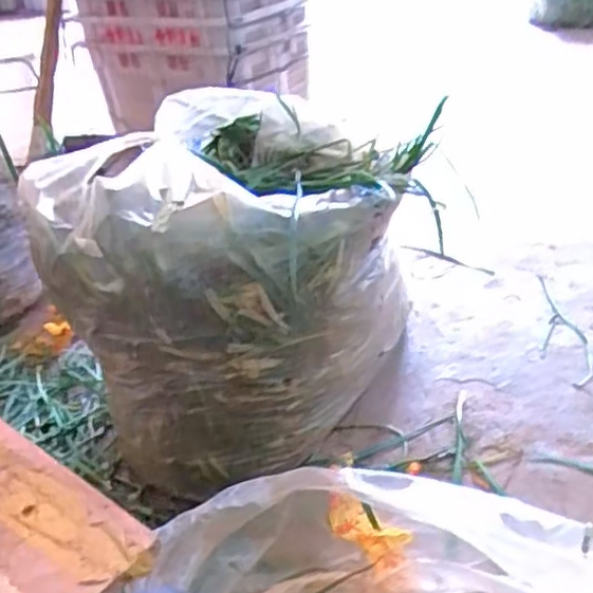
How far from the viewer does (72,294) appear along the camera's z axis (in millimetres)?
857

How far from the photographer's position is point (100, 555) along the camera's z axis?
58.6cm

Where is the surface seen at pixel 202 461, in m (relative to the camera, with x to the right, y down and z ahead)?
(-0.120, 0.211, 0.914)

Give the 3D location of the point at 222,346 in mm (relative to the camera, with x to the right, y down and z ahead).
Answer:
(-87, 58, 835)

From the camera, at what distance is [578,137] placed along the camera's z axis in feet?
5.420

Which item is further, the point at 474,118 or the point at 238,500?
the point at 474,118

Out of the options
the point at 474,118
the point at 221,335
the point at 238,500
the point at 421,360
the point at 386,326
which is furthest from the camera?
the point at 474,118

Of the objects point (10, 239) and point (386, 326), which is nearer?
point (386, 326)

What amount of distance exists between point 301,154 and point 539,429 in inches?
20.54

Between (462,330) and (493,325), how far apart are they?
0.054 meters

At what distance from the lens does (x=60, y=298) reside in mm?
873

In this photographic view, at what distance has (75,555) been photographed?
0.594 metres

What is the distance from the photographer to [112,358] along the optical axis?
34.65 inches

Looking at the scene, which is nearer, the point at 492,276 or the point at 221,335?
the point at 221,335

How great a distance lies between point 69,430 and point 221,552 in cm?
45.0

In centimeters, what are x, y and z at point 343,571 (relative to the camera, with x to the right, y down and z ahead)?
(5.2, 30.4, 78.4)

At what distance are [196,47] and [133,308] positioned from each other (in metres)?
1.174

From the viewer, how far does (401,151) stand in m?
0.890

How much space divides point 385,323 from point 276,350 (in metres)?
0.217

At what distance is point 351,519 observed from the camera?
762mm

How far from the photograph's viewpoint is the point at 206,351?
0.839 meters

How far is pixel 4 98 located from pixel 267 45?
751mm

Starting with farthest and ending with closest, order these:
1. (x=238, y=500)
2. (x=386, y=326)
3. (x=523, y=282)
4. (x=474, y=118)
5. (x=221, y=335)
1. (x=474, y=118)
2. (x=523, y=282)
3. (x=386, y=326)
4. (x=221, y=335)
5. (x=238, y=500)
